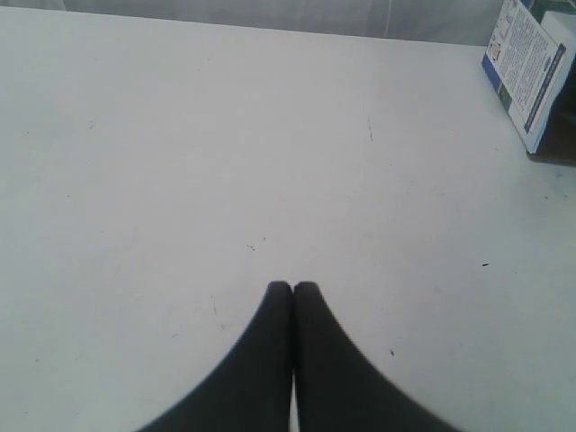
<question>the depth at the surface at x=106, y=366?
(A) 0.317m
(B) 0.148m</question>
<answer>A</answer>
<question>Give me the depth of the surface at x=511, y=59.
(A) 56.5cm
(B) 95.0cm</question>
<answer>A</answer>
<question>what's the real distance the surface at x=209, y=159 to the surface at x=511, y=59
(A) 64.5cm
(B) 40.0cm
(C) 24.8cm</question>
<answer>B</answer>
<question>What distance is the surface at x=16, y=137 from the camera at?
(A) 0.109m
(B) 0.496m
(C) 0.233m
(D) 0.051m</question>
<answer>B</answer>
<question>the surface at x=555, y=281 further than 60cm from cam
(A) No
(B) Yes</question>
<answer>A</answer>
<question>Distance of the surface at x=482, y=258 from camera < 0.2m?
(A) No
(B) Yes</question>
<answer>A</answer>
